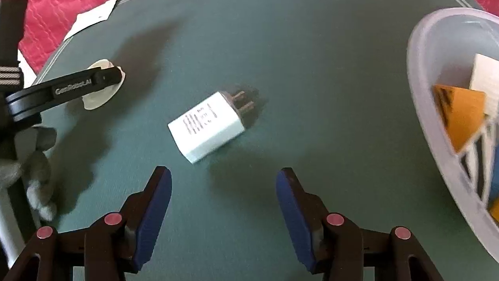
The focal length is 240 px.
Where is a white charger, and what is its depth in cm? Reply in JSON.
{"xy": [208, 127], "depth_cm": 15.2}
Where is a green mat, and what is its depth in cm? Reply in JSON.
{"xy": [301, 47], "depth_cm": 20.4}
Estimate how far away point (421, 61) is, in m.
0.113
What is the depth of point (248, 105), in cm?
18.2
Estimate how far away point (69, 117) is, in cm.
25.4
